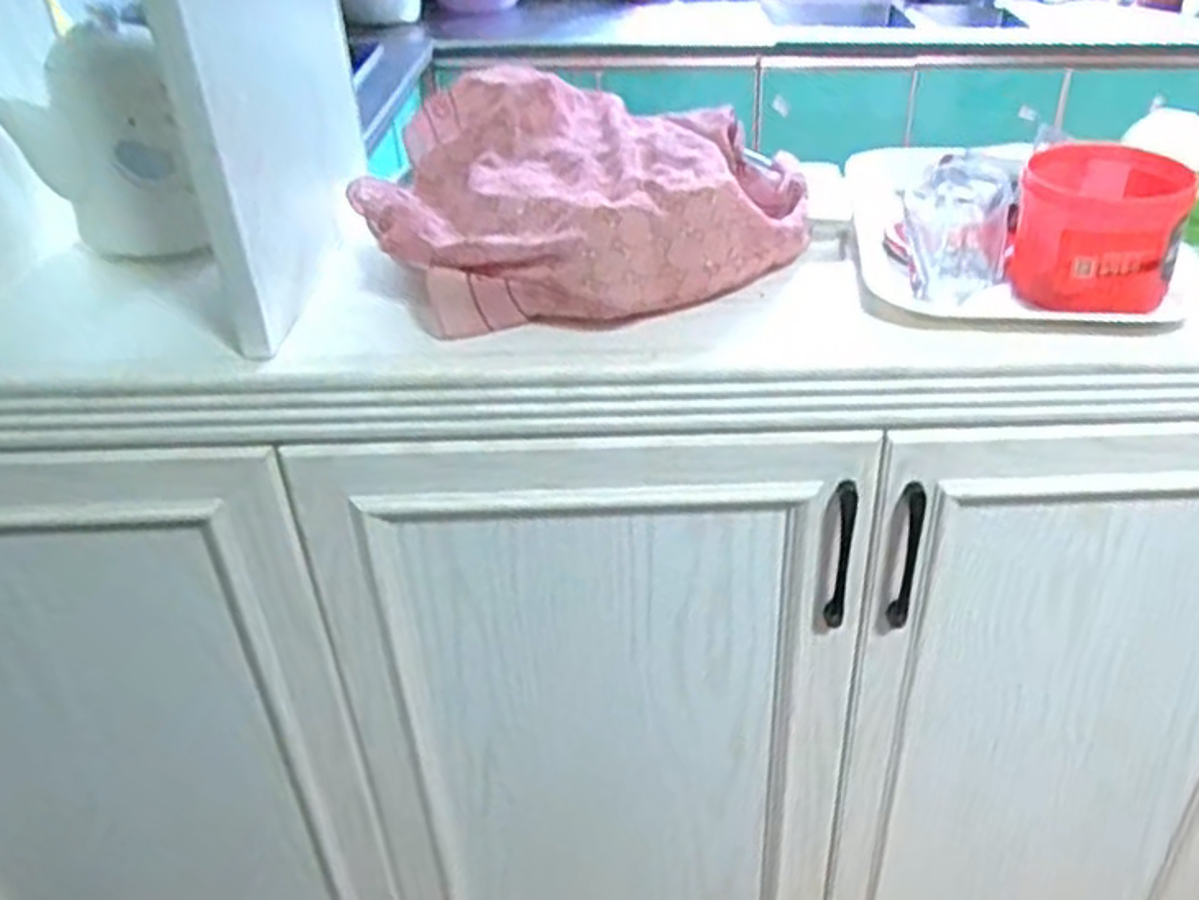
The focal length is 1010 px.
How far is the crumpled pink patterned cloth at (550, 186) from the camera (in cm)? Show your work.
Edge pixels: (351, 206), (797, 163)
Real span ≈ 33.1 cm
Apparent span = √((797 − 351)² + (206 − 163)²) = 448 px
Distance from the camera = focal length × real span / apparent span = 1010 × 33.1 / 448 = 74.6 cm
